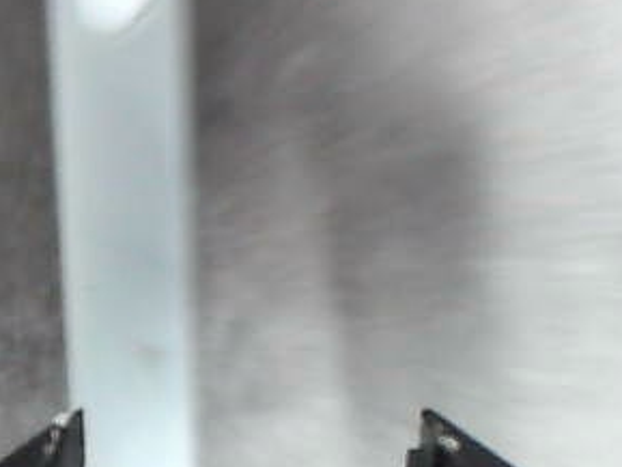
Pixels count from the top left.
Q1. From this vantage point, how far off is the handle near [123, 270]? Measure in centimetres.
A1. 14.1

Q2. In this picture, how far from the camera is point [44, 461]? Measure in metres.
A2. 0.112

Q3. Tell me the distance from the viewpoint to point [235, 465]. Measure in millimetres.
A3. 163

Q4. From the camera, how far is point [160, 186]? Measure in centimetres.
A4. 14.1

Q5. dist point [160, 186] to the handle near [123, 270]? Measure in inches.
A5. 0.5

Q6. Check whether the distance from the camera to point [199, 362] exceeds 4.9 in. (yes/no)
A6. yes

